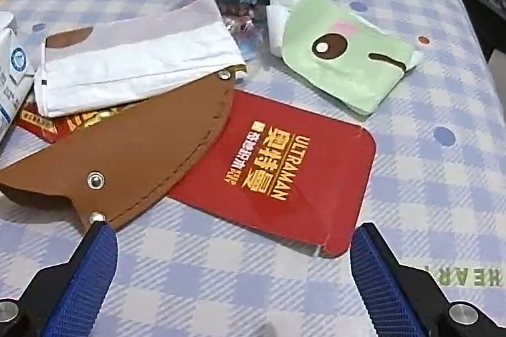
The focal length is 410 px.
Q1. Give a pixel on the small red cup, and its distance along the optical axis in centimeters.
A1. I don't see any small red cup in this image.

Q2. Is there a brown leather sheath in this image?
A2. yes

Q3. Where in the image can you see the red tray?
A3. I can't find the red tray in this picture.

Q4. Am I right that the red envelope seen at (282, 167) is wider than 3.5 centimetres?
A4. yes

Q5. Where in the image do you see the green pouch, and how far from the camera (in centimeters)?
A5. (335, 53), 25 centimetres

